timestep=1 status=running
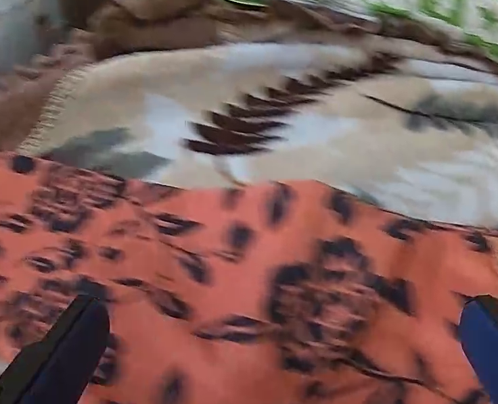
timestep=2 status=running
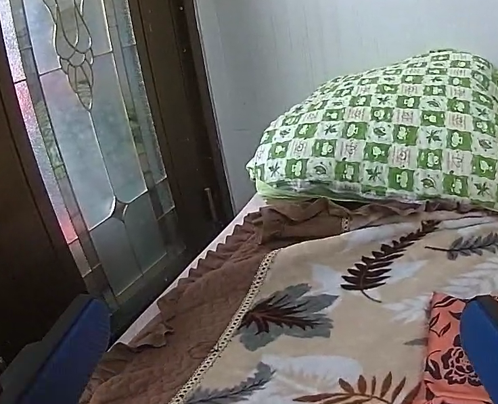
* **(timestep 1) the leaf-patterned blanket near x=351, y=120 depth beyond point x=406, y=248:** 9.3 centimeters
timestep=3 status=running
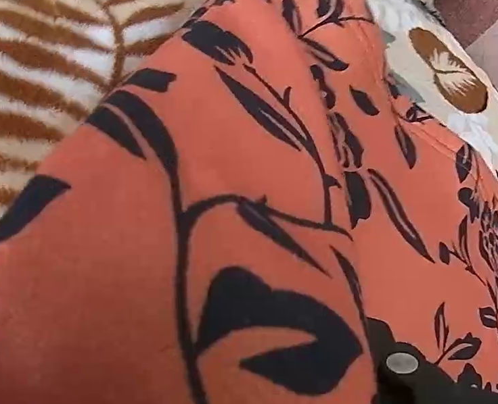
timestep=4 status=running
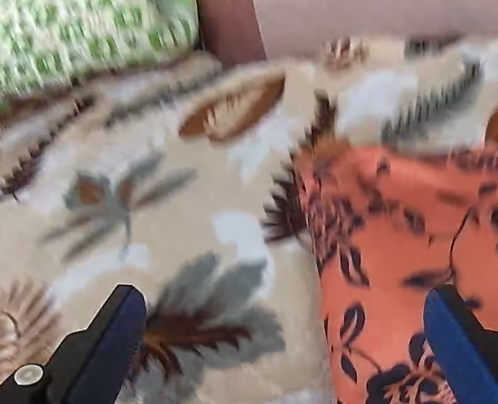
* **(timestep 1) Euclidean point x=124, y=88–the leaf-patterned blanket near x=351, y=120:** 19.1 centimeters
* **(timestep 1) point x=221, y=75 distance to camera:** 34.3 centimeters
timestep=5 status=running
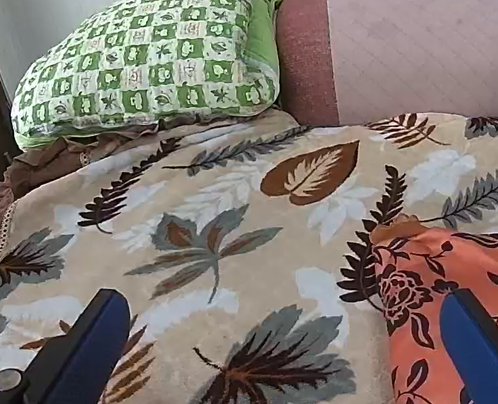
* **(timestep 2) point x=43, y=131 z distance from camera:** 79.0 centimeters
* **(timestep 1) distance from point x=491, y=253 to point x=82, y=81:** 33.9 centimeters
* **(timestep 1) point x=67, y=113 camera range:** 32.5 centimeters
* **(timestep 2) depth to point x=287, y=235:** 68.5 centimeters
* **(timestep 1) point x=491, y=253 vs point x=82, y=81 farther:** point x=82, y=81
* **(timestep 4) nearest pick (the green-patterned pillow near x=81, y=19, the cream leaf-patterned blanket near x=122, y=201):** the cream leaf-patterned blanket
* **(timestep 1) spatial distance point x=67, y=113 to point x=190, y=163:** 12.4 centimeters
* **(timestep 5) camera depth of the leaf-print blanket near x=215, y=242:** 49.7 centimeters
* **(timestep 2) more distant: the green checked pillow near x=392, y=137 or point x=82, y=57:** point x=82, y=57
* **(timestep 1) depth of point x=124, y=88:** 33.2 centimeters
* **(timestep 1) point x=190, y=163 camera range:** 30.3 centimeters
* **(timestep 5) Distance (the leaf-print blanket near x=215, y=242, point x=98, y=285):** 15.0 centimeters
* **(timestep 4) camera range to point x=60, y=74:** 56.5 centimeters
